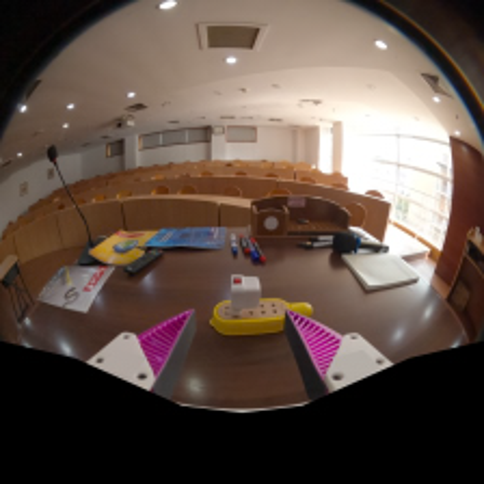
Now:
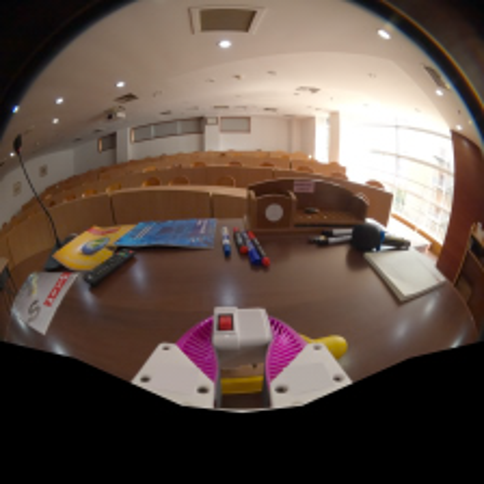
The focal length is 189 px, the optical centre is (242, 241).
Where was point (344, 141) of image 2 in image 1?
[347, 151]
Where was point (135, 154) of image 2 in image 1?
[143, 161]
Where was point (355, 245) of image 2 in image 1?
[335, 248]
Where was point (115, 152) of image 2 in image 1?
[123, 158]
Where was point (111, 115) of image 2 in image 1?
[120, 123]
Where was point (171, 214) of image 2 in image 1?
[181, 222]
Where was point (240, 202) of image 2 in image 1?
[246, 212]
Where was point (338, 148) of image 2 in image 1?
[340, 158]
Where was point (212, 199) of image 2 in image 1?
[220, 209]
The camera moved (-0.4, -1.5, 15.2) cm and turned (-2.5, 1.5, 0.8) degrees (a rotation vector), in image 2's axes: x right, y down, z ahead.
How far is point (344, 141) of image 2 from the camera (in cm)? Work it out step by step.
Same point in image 1: (347, 151)
Lens distortion: too large to triangulate
Depth ≈ 440.2 cm
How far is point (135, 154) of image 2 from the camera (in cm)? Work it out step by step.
Same point in image 1: (143, 161)
Lens distortion: too large to triangulate
Depth ≈ 584.5 cm
